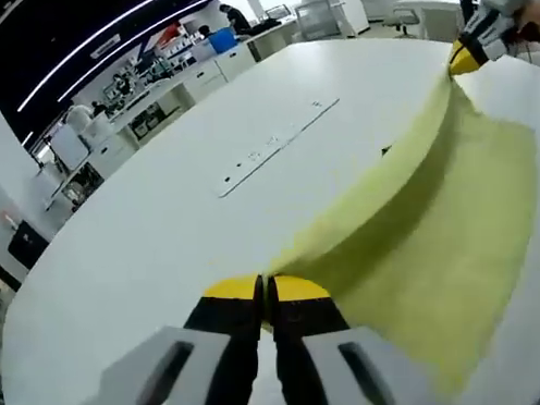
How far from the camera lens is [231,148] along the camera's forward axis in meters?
0.441

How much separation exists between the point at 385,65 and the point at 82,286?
34.21 inches

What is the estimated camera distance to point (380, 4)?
2.852m

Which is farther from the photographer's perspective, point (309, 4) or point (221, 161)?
point (309, 4)

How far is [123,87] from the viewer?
161.37 inches

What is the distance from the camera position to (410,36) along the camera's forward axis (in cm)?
210.5

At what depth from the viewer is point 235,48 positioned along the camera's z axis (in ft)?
6.329

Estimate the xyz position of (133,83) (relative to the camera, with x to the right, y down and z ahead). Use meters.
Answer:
(-3.223, -2.732, 4.170)

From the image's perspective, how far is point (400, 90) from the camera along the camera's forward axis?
34.2 cm

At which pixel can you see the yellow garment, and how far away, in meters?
[427,238], 0.165 meters

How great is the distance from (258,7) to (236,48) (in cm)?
412.7

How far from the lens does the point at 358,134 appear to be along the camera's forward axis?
0.314m

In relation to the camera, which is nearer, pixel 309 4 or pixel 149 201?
pixel 149 201

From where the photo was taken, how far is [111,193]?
615 mm

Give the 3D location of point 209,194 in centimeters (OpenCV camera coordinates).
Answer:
(-10.0, -1.3, 37.2)

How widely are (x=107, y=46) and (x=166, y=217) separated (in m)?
6.257

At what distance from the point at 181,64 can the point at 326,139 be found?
17.564 ft

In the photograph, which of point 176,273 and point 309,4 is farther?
point 309,4
